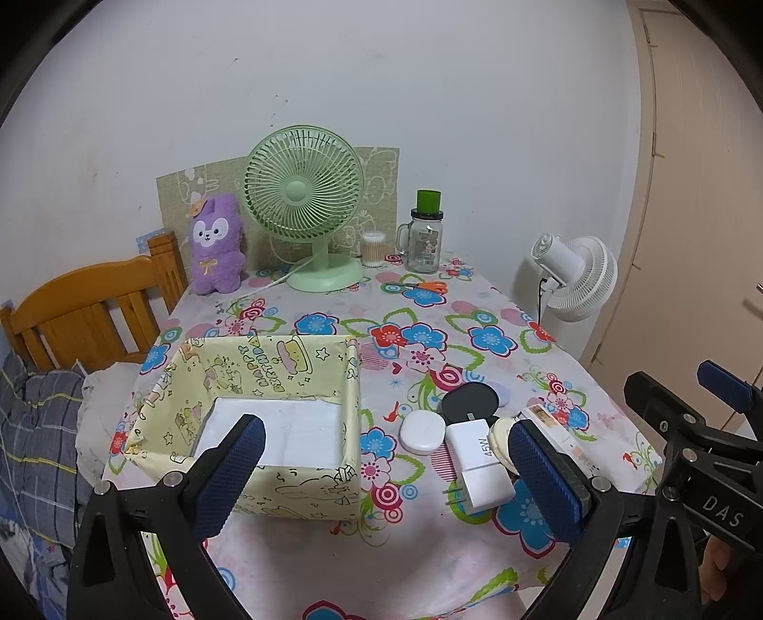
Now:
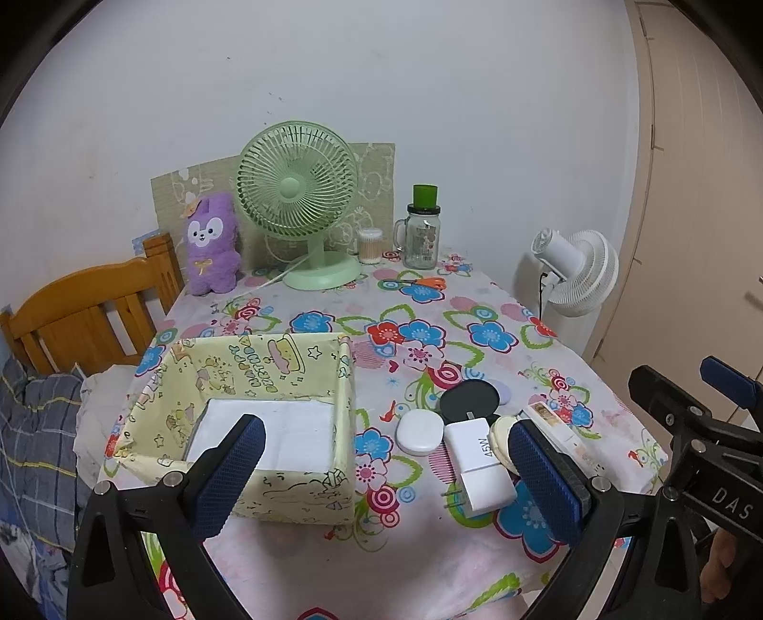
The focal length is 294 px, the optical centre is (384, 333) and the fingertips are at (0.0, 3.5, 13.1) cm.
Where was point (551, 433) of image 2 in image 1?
[549, 434]
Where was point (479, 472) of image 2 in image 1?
[479, 471]
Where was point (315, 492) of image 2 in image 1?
[326, 488]
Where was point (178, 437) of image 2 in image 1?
[186, 435]
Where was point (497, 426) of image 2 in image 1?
[496, 427]
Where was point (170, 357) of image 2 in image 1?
[179, 356]
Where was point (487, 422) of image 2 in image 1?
[487, 423]
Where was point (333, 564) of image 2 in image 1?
[338, 559]
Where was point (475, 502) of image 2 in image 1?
[475, 499]
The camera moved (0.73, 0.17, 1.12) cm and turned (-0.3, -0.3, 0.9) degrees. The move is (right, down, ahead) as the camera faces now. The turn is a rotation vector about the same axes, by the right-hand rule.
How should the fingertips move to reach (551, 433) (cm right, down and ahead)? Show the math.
In image 1: (549, 434)
Lens distortion: too large to triangulate
Depth ≈ 24.9 cm
Right of the camera ≈ 16.9 cm
Down from the camera ≈ 10.0 cm
From the fingertips = (right, down, depth) - fingertips = (16.9, 10.0, 24.9) - (0.0, 3.5, 13.1) = (16.9, 6.5, 11.8) cm
Between the fingers? no
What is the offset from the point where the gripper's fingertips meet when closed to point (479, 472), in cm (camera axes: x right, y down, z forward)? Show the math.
In image 1: (479, 471)
Lens distortion: too large to triangulate
Depth ≈ 23.2 cm
Right of the camera ≈ 8.5 cm
Down from the camera ≈ 12.5 cm
From the fingertips = (right, down, depth) - fingertips = (8.5, 12.5, 23.2) - (0.0, 3.5, 13.1) = (8.5, 9.0, 10.1) cm
Between the fingers? no
